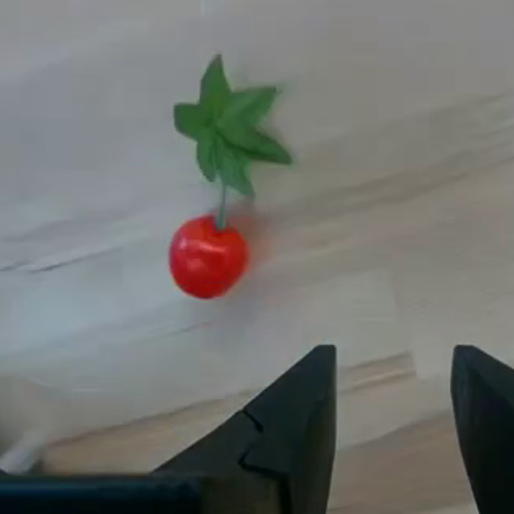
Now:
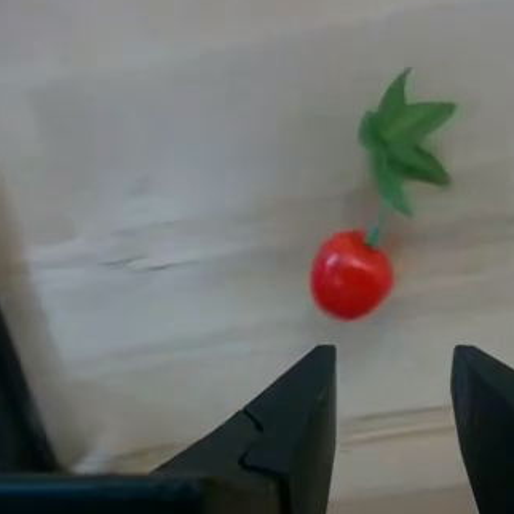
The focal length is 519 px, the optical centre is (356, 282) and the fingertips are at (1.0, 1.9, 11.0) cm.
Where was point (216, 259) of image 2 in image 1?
[93, 256]
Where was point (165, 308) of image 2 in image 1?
[58, 305]
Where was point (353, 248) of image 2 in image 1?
[203, 232]
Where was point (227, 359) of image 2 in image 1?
[120, 347]
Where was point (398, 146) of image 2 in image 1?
[233, 132]
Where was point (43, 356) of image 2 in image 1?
out of view
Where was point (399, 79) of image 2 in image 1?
[213, 68]
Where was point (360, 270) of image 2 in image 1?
[212, 252]
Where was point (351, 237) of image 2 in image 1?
[202, 222]
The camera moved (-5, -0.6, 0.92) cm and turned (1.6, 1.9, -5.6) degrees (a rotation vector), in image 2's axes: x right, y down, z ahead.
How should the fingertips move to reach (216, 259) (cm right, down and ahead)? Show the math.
Match in image 1: (93, 256)
Lens distortion: small
Corrected for the turn = (93, 256) rotated by (-1.6, -1.9, 5.6) degrees = (75, 243)
Parallax in x = 75 - 216 = -141 px
Pixels from centre = 75 - 356 = -281 px
Depth = (focal length * move right - pixels from centre * move ahead) / parallax = (519 * (-5) - (-281) * 0.92) / (-141) = (-2595 - (-258.52)) / (-141) = -2336.48 / (-141) = 16.6 cm
Right of the camera = (x - centre x) * depth / focal length = (216 - 356) * 16.6 / 519 = -4.5 cm
Down from the camera = (y - centre y) * depth / focal length = (259 - 282) * 16.6 / 519 = -0.7 cm
Offset = (right, down, depth) - fingertips = (-4.5, -0.7, 16.6) - (1.0, 1.9, 11.0) = (-5.5, -2.6, 5.6) cm
Would closing now pinch that exact spot? no
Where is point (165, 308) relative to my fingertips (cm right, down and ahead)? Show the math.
Match in image 1: (58, 305)
Lens distortion: small
Corrected for the turn = (58, 305) rotated by (-1.6, -1.9, 5.6) degrees = (33, 289)
Parallax in x = 33 - 165 = -132 px
Pixels from centre = 33 - 356 = -323 px
Depth = (focal length * move right - pixels from centre * move ahead) / parallax = (519 * (-5) - (-323) * 0.92) / (-132) = (-2595 - (-297.16)) / (-132) = -2297.84 / (-132) = 17.4 cm
Right of the camera = (x - centre x) * depth / focal length = (165 - 356) * 17.4 / 519 = -6.4 cm
Down from the camera = (y - centre y) * depth / focal length = (308 - 282) * 17.4 / 519 = 0.9 cm
Offset = (right, down, depth) - fingertips = (-6.4, 0.9, 17.4) - (1.0, 1.9, 11.0) = (-7.4, -1.0, 6.4) cm
Would closing now pinch that exact spot? no
